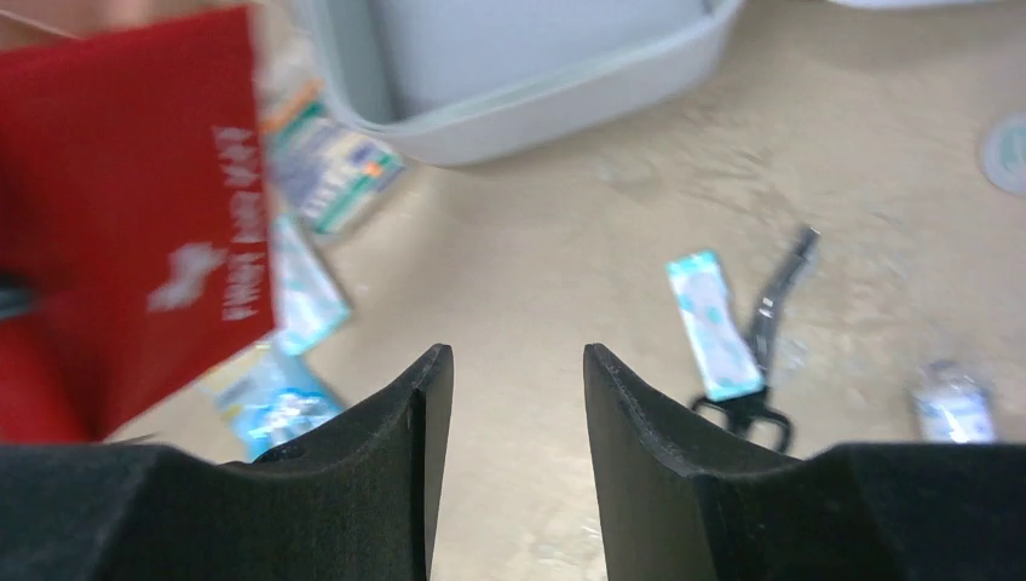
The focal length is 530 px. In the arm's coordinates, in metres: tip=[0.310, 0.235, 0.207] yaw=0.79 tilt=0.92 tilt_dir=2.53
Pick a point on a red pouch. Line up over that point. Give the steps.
Red pouch: at (133, 200)
Spot straight below the gripper: (589, 324)
Offset right in the image: about -0.146 m
Offset up in the image: about 0.052 m
Image right, in the arm's axes = (cos(yaw), sin(yaw)) = (cos(0.79), sin(0.79)) = (0.704, 0.710)
Image up, in the arm's axes = (-sin(yaw), cos(yaw)) = (-0.710, 0.704)
Move = offset right * image right + offset up * image up = -0.146 * (0.704, 0.710) + 0.052 * (-0.710, 0.704) = (-0.140, -0.067) m
Goal = tip + move = (0.310, 0.235) + (-0.140, -0.067) = (0.170, 0.168) m
Length of the move = sqrt((-0.140)^2 + (-0.067)^2) = 0.155 m
Lined up before moving (within 0.02 m)? 0.155 >= 0.02, so no
